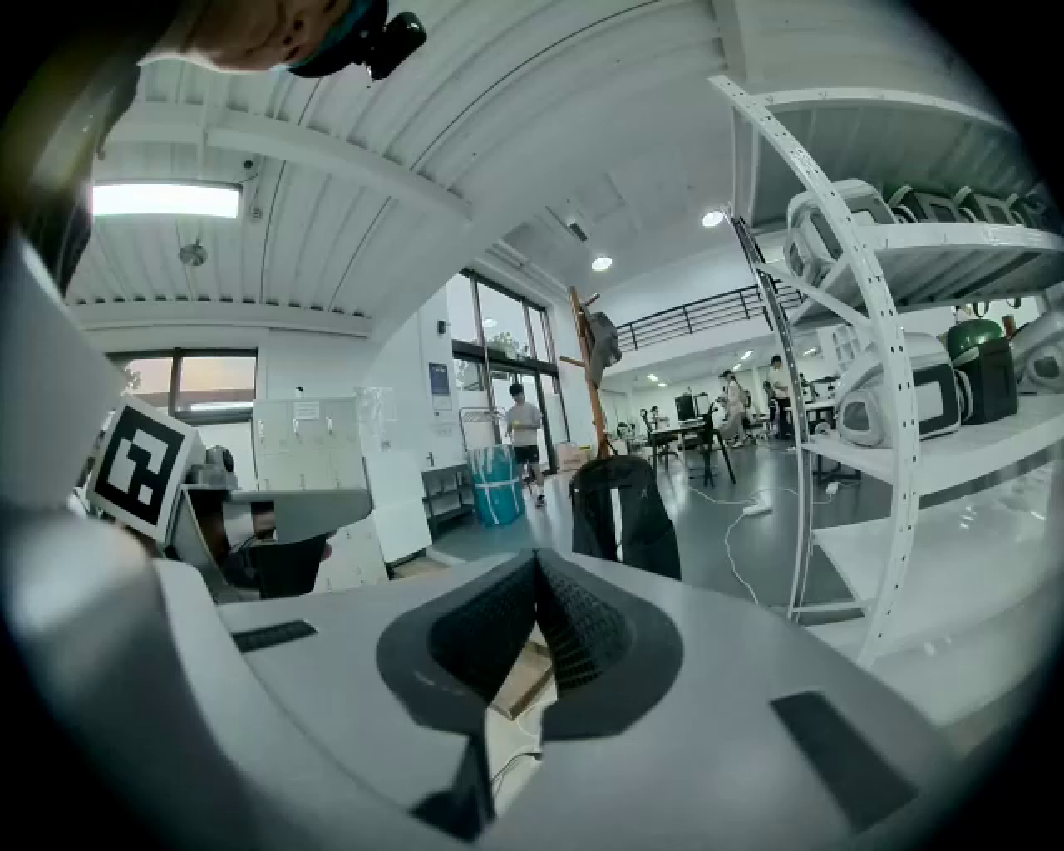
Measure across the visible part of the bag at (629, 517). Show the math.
Real size ≈ 27.6 cm
Endpoints: (572, 521), (667, 515)
Size in the image = sqrt((667 - 572)^2 + (521 - 515)^2) = 95 px
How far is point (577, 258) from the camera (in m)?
5.078
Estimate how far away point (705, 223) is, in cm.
382.5
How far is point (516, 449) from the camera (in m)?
3.272
